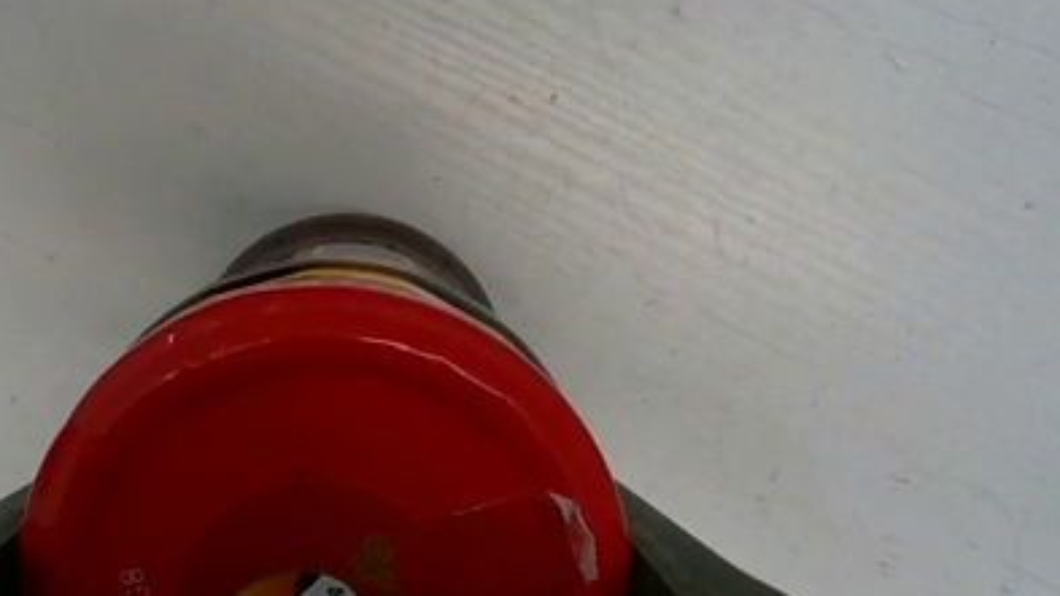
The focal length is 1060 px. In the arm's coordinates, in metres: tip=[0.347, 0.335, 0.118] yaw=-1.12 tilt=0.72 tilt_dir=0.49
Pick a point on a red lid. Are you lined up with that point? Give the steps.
Red lid: at (327, 540)
Going straight down, the gripper lands at: (333, 497)
Error right in the image ≈ 0.003 m
Error up in the image ≈ 0.005 m (measured in the arm's xy plane; from this camera angle, the point appears below the landing spot)
Image right, in the arm's axes = (cos(yaw), sin(yaw)) = (cos(-1.12), sin(-1.12)) = (0.436, -0.900)
Image up, in the arm's axes = (-sin(yaw), cos(yaw)) = (0.900, 0.436)
Move = error right * image right + error up * image up = 0.003 * (0.436, -0.900) + 0.005 * (0.900, 0.436) = (0.006, -0.001) m
New position = tip + move = (0.347, 0.335) + (0.006, -0.001) = (0.353, 0.334) m
Length of the move = sqrt(0.006^2 + (-0.001)^2) = 0.006 m
Lined up (within 0.02 m)? 0.006 < 0.02, so yes
